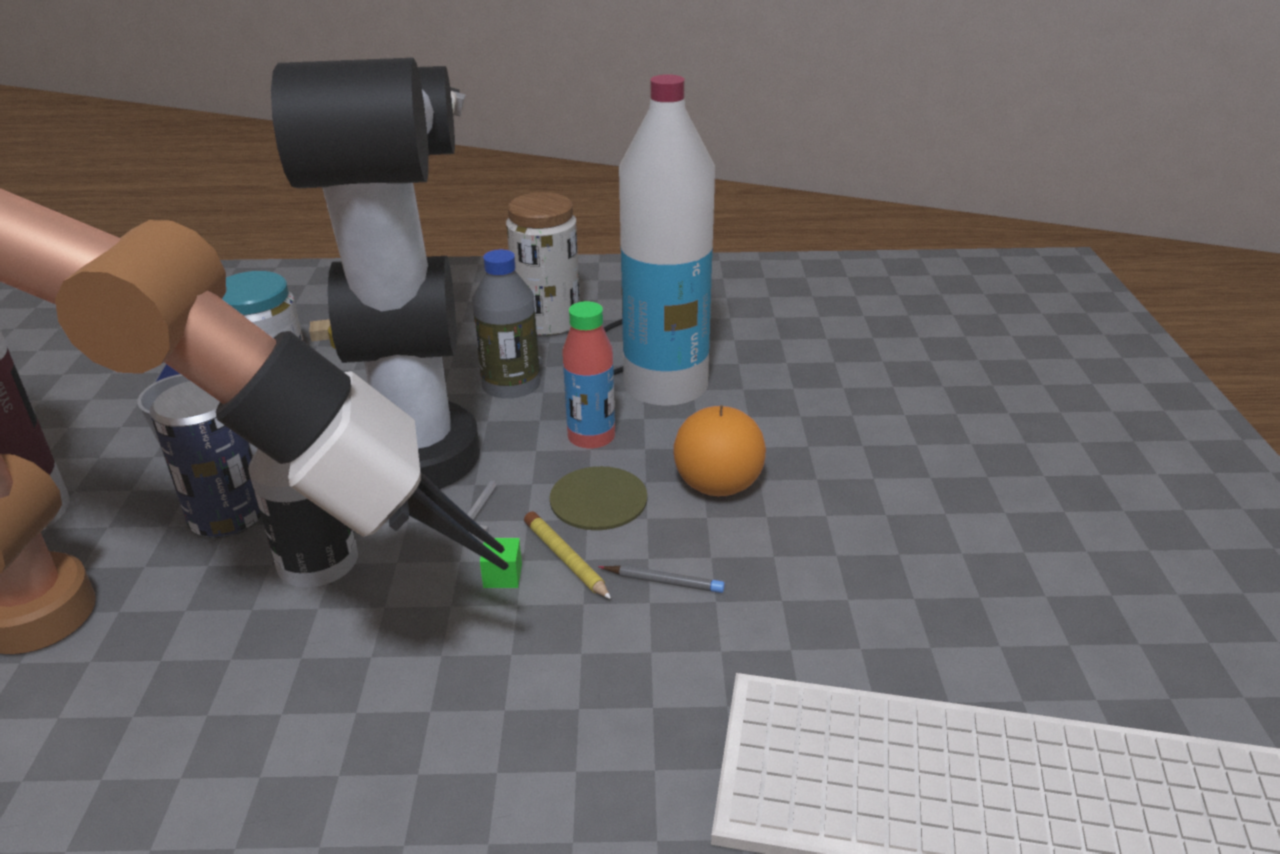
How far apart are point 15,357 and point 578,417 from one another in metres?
0.66

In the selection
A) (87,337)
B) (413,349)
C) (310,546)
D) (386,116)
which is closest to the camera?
(87,337)

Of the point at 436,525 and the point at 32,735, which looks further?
the point at 32,735

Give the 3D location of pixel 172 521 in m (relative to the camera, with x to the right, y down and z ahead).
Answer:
(-0.405, 0.082, 0.883)

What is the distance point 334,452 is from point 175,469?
1.037 ft

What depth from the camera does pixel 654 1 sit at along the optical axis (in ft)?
10.94

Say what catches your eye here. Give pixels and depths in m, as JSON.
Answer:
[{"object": "block", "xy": [319, 330], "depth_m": 1.139}, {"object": "marker", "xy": [566, 554], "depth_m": 0.825}]

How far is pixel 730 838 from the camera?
2.010 ft

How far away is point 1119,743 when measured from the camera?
0.66 metres

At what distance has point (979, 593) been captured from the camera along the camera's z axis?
800 millimetres

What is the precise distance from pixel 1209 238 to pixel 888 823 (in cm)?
304.1

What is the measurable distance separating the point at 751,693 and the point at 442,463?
1.168 feet

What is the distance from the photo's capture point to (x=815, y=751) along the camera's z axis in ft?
2.16

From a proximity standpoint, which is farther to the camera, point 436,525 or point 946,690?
point 946,690

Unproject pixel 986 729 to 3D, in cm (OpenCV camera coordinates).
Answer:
(22.8, 19.9, 67.0)

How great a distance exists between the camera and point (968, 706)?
69.0 cm

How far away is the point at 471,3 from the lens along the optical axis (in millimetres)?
3580

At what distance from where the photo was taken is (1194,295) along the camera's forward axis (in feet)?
9.24
